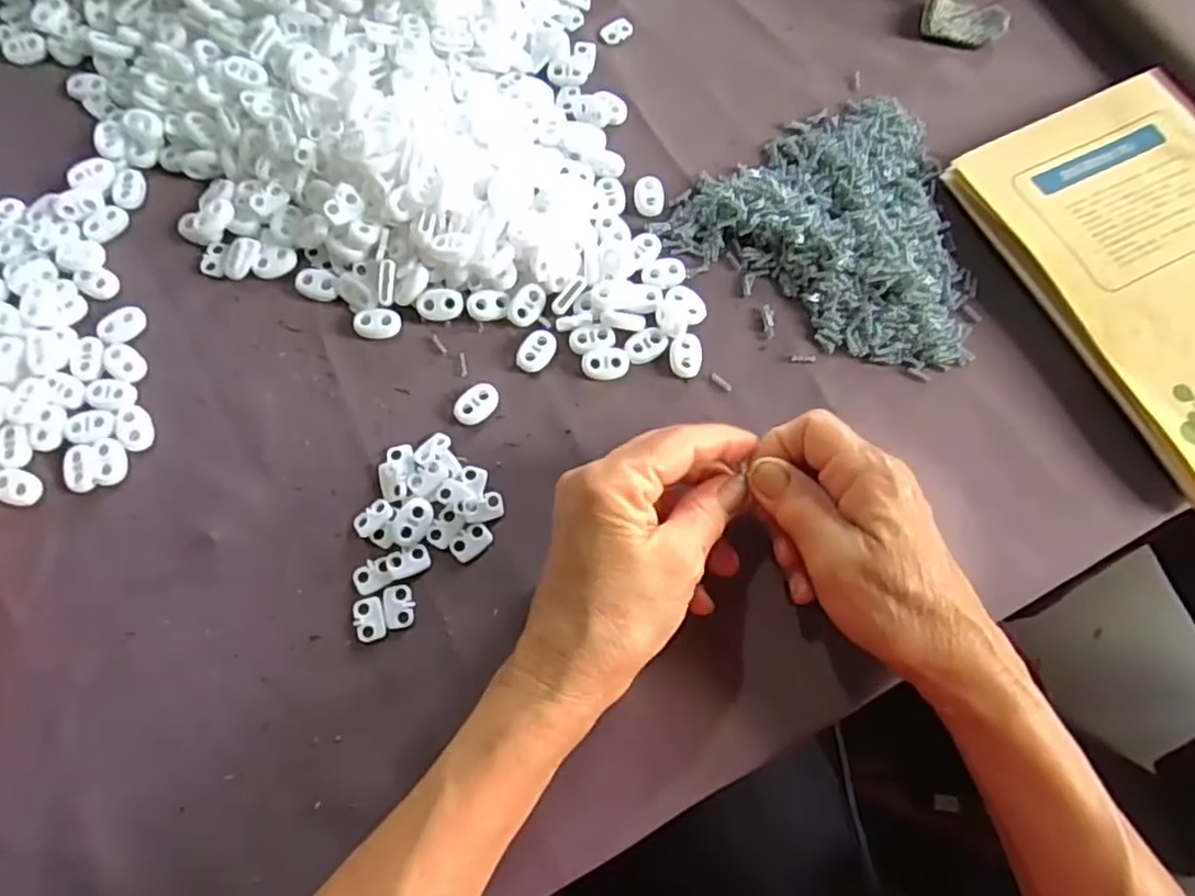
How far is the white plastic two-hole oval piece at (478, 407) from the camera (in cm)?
34.2
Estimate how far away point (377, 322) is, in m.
0.351
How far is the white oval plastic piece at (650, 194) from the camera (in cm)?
37.4
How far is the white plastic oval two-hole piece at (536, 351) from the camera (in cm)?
35.0
